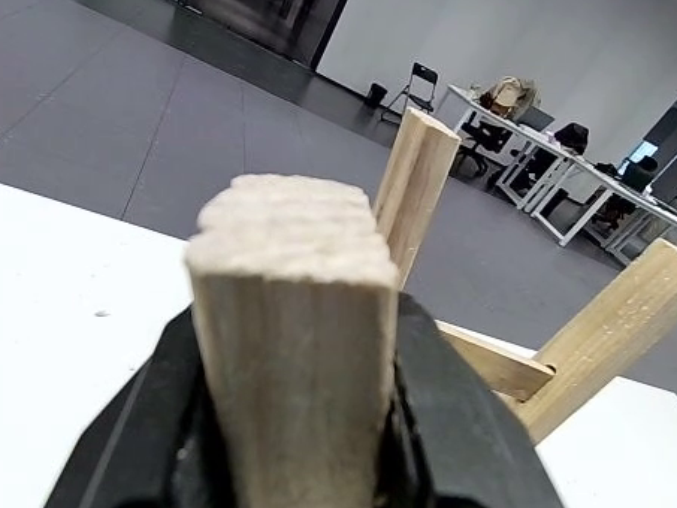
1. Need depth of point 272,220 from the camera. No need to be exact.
Looks like 6 cm.
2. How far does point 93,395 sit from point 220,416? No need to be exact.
Close to 27 cm.
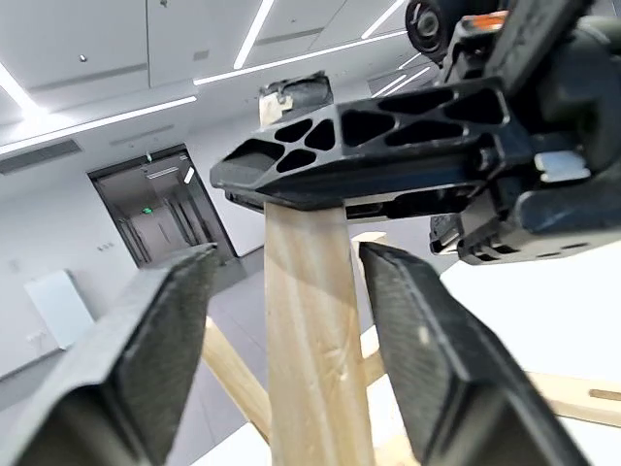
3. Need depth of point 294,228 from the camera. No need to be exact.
Looks like 10 cm.
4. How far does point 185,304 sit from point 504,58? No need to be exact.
Close to 11 cm.
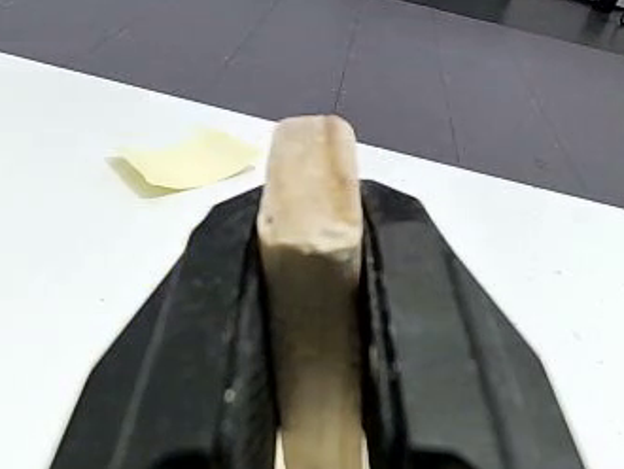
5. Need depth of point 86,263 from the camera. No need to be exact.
Looks like 29 cm.
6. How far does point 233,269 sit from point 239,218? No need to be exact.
Close to 1 cm.
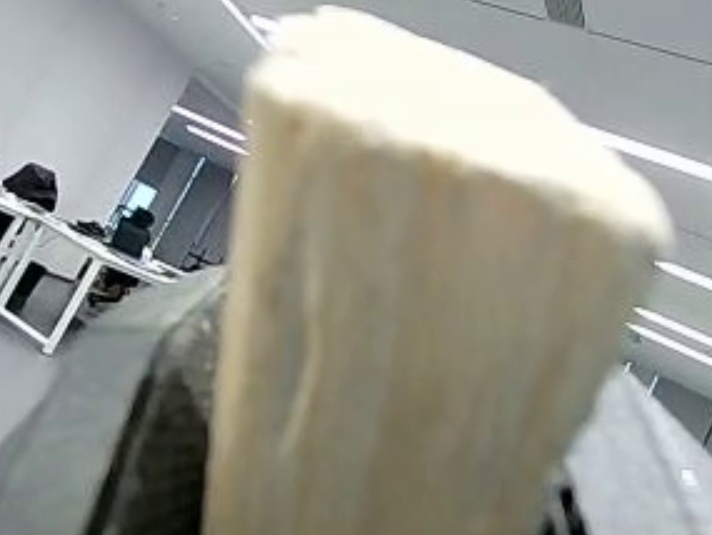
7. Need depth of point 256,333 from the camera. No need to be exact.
Looks like 6 cm.
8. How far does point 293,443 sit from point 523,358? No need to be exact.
Close to 2 cm.
